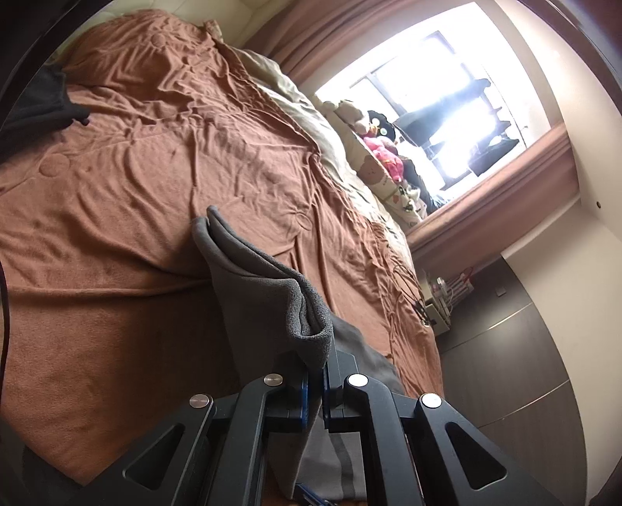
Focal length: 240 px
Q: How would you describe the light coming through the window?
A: The light from the window is very bright and appears overexposed.
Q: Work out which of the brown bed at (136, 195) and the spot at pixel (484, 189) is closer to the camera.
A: brown bed at (136, 195)
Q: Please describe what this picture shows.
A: A black gripper holds a grey cloth above a bed with a reddish-brown cover, in a bedroom with a bright window, pinkish curtains and plush toys.
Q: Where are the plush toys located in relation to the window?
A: Next to the window
